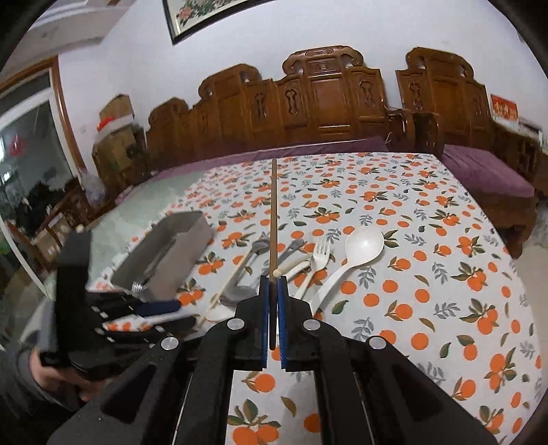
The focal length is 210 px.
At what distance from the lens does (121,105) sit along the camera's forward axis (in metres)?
1.493

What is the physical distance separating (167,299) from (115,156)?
200.2cm

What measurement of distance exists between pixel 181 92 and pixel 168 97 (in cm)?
17.2

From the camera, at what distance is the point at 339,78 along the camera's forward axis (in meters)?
0.995

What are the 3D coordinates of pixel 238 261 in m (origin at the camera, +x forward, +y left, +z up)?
(0.334, 0.056, -0.049)

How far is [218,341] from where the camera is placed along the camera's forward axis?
0.068 meters

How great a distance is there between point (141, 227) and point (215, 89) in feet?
4.247

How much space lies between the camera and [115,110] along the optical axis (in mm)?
1450

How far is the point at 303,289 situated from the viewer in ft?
0.833

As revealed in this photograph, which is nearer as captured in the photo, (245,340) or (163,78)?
(245,340)

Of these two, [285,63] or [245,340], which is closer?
[245,340]

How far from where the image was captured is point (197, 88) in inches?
53.27

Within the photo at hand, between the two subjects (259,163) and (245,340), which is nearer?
(245,340)

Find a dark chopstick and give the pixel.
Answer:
[272,211]

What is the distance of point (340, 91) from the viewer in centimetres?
103.2

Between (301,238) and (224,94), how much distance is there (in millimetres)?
1449

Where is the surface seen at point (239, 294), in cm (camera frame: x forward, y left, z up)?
(25.9, 4.3, -8.1)

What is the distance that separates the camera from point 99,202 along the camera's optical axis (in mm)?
1469
